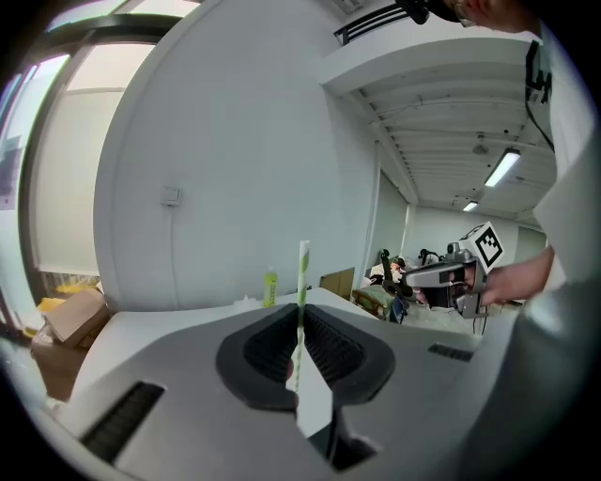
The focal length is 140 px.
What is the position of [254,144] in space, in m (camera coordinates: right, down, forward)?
(-0.242, -0.497, 0.645)

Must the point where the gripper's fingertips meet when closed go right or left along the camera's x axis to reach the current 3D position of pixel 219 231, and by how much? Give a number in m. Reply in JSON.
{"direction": "left", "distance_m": 0.401}

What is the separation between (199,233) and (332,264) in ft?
3.646

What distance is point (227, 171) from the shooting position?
59.5cm

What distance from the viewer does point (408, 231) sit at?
440.3 centimetres

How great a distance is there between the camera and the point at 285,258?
92.7 centimetres

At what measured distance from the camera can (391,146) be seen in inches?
67.23

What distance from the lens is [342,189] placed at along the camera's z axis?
1210mm

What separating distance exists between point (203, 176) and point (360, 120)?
169.6 centimetres

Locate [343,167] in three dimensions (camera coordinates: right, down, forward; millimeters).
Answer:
(380, -641, 1174)

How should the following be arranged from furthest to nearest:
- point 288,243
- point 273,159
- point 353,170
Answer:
point 353,170 > point 288,243 > point 273,159

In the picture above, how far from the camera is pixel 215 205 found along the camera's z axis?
0.592m

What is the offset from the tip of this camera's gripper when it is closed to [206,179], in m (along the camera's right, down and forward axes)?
(-0.433, -0.317, 0.429)

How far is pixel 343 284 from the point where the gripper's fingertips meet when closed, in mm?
1535

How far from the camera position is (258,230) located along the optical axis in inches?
30.03

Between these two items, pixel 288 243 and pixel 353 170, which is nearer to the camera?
pixel 288 243

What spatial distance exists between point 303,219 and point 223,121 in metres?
0.738

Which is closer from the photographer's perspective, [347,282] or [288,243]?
[288,243]

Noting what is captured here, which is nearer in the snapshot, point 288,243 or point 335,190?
point 288,243

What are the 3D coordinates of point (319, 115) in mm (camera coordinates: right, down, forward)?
(144, -952, 882)

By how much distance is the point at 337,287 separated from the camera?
1.432 meters

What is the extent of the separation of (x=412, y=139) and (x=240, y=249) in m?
2.682

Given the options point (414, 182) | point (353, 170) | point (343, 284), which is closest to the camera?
point (353, 170)

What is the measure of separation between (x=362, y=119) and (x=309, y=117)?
2.974 feet

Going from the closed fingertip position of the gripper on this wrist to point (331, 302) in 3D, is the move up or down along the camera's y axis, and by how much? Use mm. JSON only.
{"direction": "down", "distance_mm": 311}

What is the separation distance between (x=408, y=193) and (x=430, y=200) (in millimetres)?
1584

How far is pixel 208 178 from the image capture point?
0.544 m
